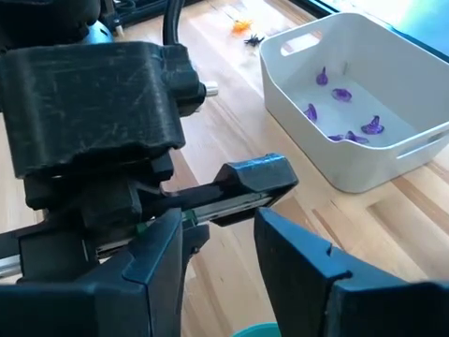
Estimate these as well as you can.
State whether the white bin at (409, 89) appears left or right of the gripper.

right

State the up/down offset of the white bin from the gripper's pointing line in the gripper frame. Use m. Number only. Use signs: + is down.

-0.020

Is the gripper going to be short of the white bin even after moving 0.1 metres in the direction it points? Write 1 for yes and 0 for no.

1

